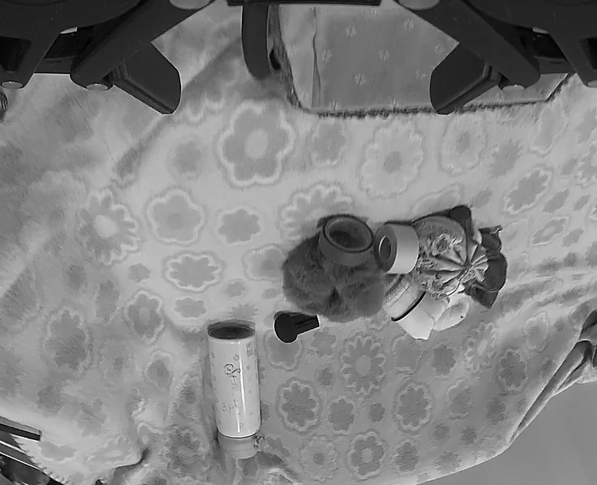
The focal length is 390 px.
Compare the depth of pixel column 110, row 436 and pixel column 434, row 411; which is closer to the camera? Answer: pixel column 110, row 436
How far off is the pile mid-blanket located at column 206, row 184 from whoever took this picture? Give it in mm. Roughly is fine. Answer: approx. 299 millimeters
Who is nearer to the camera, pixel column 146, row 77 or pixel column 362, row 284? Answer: pixel column 146, row 77
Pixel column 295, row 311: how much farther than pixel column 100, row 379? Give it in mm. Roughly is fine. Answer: approx. 193 millimeters
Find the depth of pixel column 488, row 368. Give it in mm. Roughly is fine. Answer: approx. 543 millimeters
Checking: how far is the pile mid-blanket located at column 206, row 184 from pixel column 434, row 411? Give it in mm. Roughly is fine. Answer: approx. 458 millimeters
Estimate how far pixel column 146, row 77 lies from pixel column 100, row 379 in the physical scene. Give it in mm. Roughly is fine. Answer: approx. 313 millimeters
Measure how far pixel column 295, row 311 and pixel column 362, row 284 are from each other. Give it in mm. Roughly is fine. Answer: approx. 171 millimeters
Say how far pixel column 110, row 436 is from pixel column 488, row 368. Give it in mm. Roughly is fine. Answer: approx. 531 millimeters
